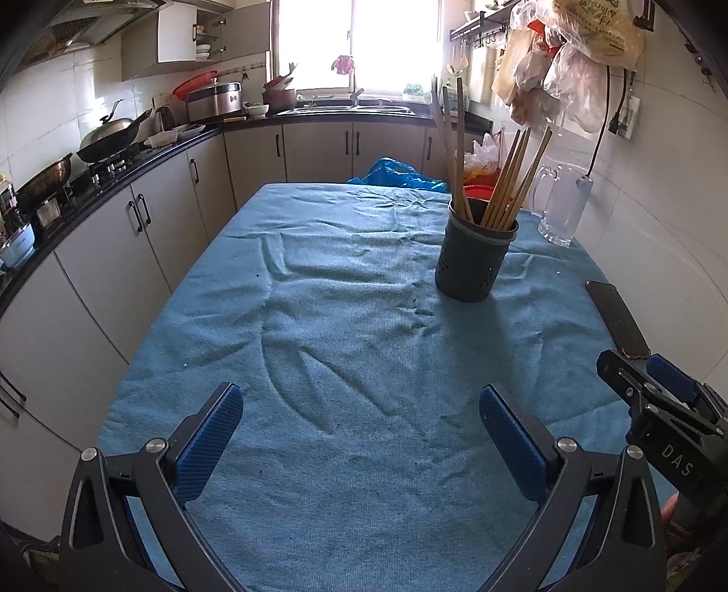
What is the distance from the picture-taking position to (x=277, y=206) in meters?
0.48

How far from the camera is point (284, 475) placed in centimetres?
17.5

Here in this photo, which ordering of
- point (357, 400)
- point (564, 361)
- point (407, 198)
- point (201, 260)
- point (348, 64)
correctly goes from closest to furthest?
point (357, 400)
point (564, 361)
point (201, 260)
point (407, 198)
point (348, 64)

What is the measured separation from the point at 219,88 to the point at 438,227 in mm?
1454

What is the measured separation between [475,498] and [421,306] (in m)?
0.21

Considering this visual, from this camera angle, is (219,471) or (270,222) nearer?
(219,471)

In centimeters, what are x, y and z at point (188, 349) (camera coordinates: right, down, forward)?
(-18.0, 4.8, 24.7)

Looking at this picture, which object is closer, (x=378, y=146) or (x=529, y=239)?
(x=529, y=239)

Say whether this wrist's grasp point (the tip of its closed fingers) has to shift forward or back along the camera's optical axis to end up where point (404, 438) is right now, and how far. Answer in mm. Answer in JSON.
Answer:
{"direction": "forward", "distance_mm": 73}

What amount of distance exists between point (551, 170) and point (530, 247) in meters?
0.17

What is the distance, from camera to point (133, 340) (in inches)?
30.69

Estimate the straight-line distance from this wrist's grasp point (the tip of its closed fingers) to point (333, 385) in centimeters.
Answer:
11.5

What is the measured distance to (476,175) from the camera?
1089mm

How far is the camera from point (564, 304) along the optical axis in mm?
326

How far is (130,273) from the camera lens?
74.9 centimetres

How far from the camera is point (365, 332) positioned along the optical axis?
0.28 meters

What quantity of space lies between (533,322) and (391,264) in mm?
200

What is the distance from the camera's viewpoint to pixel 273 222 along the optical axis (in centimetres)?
43.5

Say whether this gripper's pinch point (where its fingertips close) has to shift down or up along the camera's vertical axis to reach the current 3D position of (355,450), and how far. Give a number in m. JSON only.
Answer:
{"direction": "down", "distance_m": 0.078}

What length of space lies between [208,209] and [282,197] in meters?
1.01

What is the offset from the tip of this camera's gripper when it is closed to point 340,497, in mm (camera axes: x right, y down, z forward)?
(-15, 105, 36)

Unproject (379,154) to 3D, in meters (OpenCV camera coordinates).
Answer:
(0.089, -0.770, 1.302)

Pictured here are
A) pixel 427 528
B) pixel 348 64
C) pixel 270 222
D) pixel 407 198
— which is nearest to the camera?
pixel 427 528

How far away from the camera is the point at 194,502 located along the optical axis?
144 millimetres

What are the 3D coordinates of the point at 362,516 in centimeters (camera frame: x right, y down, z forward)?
(0.1, 15.0, 15.7)

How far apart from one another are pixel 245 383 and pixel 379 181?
0.85m
